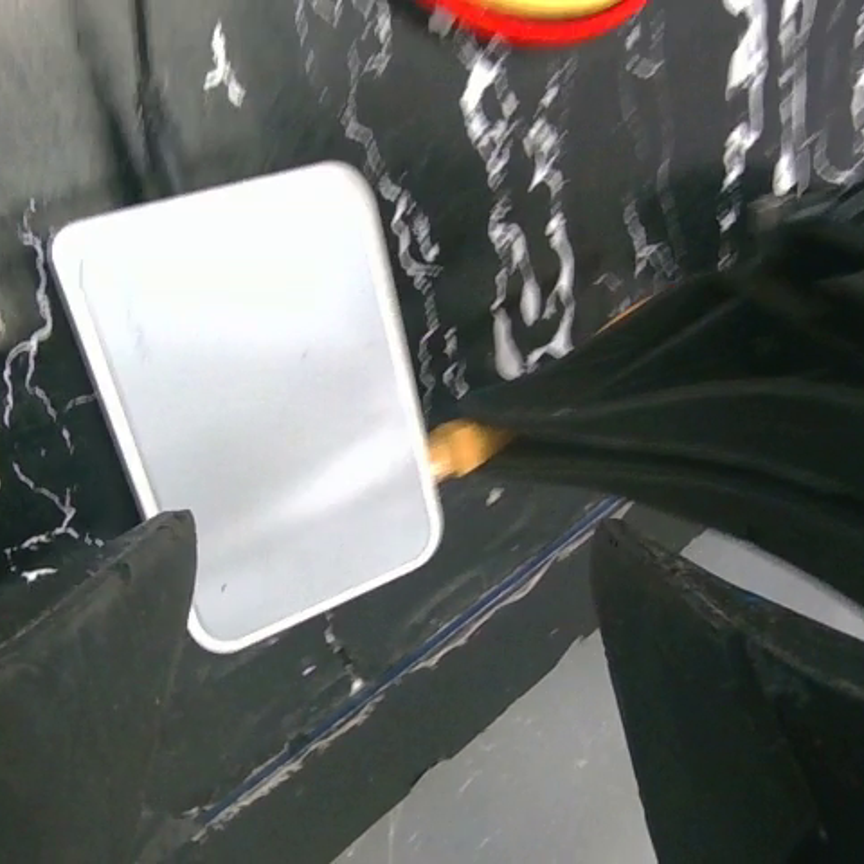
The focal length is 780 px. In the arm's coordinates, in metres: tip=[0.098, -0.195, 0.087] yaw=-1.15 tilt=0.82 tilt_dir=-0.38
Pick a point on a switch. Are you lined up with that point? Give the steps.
Switch: pixel (247, 387)
Spot straight below the gripper: (257, 454)
Gap right in the picture ≈ 0.000 m
Gap up in the picture ≈ 0.017 m
Picture right, in the arm's axes = (cos(yaw), sin(yaw)) = (cos(-1.15), sin(-1.15)) = (0.408, -0.913)
Picture up, in the arm's axes = (-sin(yaw), cos(yaw)) = (0.913, 0.408)
Move = gap right · picture right + gap up · picture up = 0.000 · (0.408, -0.913) + 0.017 · (0.913, 0.408) = (0.016, 0.007) m
New position = tip + move = (0.098, -0.195) + (0.016, 0.007) = (0.114, -0.188) m
Length of the move = √(0.016² + 0.007²) = 0.017 m
Lined up (within 0.02 m)? 0.017 < 0.02, so yes
